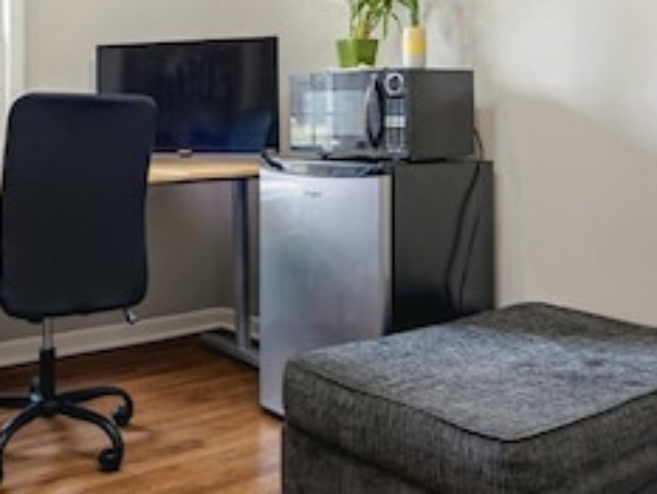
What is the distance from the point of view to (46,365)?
2.49 m

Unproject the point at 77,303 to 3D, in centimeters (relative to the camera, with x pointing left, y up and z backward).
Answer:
(71, -16, -225)

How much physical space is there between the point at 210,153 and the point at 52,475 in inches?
61.3

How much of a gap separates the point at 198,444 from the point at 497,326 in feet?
3.06

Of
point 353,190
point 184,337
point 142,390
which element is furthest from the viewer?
point 184,337

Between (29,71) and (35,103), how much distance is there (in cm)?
124

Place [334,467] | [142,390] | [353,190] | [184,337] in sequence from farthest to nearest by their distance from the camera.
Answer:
[184,337] > [142,390] > [353,190] > [334,467]

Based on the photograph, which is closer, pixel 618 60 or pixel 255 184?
pixel 618 60

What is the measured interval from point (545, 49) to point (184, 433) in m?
1.65

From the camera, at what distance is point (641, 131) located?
8.37 ft

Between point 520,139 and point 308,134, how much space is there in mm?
671

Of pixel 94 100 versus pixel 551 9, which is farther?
pixel 551 9

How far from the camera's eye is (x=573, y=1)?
103 inches

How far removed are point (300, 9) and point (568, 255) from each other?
4.81 feet

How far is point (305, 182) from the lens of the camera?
8.63 feet

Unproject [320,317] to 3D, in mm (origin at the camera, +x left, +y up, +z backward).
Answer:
(45, -207, -2646)

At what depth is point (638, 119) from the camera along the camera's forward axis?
8.37 feet

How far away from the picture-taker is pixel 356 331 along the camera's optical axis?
256 cm

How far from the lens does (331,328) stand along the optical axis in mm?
2620

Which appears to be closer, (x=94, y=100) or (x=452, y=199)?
(x=94, y=100)

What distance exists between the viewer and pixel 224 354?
3489mm

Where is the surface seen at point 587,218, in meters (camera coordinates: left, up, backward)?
(-0.75, 0.11, -2.70)

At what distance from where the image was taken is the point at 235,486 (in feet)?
7.54
